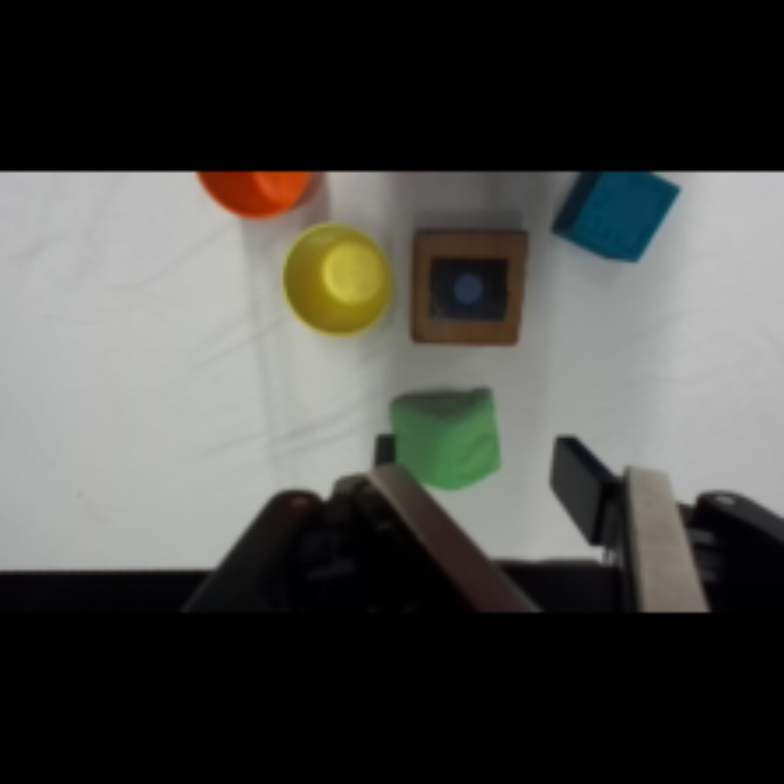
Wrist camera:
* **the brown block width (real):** 85 mm
